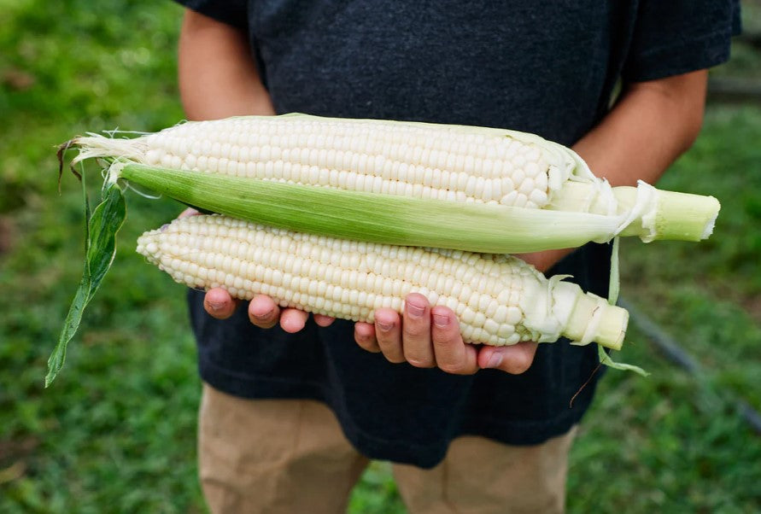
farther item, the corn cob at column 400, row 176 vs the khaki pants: the khaki pants
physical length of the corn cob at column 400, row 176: 11 in
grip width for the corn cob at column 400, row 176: 2 in
